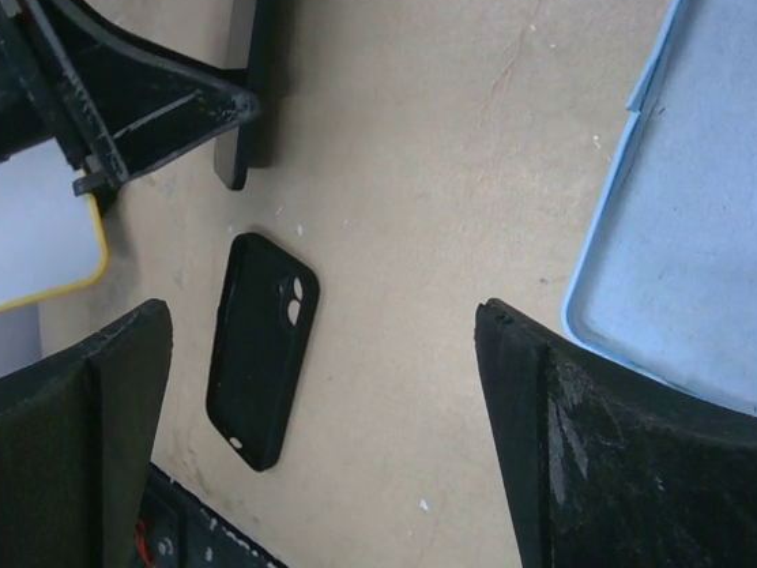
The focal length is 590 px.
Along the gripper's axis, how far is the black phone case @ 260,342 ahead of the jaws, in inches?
4.5 in
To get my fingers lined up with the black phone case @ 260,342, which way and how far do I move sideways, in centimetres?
4.3 cm left
